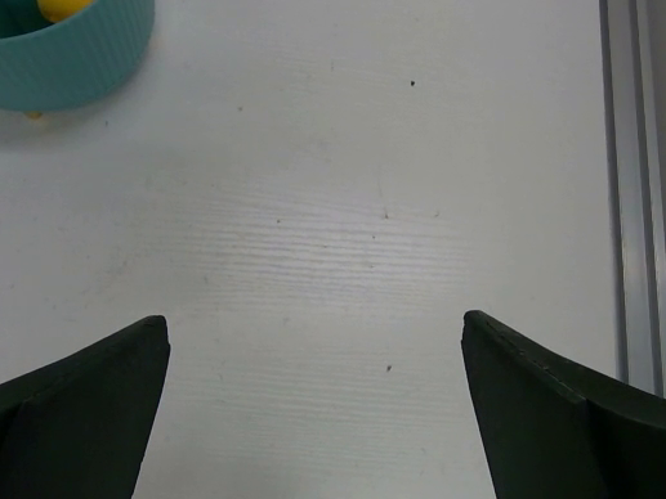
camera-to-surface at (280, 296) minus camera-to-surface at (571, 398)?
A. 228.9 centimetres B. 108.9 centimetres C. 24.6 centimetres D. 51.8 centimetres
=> C
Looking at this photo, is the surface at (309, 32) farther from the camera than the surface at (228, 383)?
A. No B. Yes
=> B
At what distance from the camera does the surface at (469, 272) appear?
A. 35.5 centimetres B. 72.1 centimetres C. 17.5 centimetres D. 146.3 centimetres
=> A
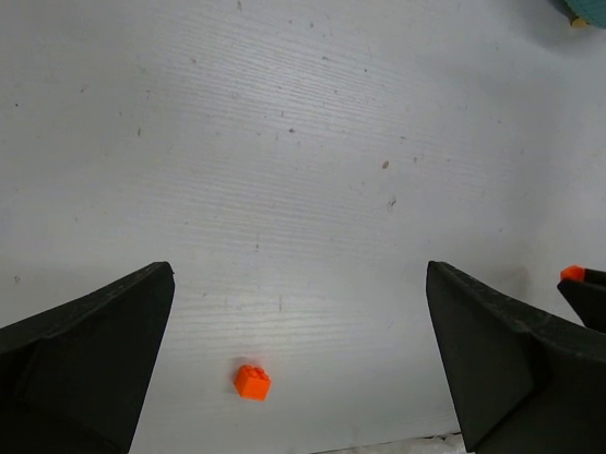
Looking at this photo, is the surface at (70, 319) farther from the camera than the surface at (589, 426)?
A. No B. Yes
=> B
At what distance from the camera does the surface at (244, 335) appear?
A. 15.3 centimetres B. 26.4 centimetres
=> B
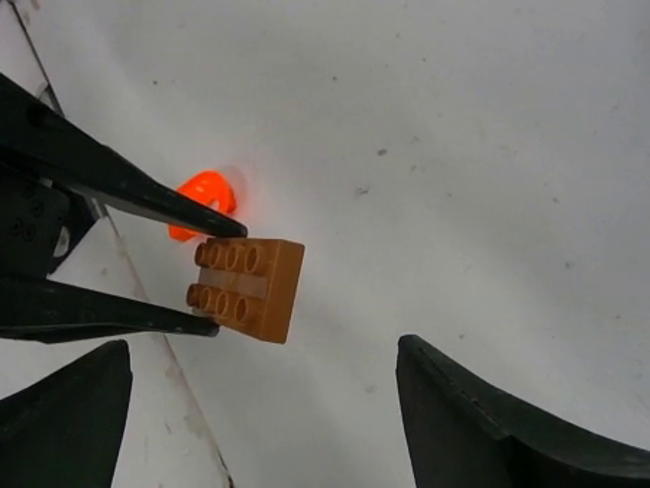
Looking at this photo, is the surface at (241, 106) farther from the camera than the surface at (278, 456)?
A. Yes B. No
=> A
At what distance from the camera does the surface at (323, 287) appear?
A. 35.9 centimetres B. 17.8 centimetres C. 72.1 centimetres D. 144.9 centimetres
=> A
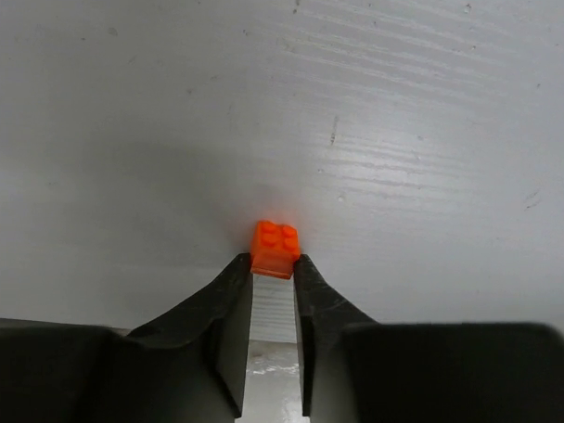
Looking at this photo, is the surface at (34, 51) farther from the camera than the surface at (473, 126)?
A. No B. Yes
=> A
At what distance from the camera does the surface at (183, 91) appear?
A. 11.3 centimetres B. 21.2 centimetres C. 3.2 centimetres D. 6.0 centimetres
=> A
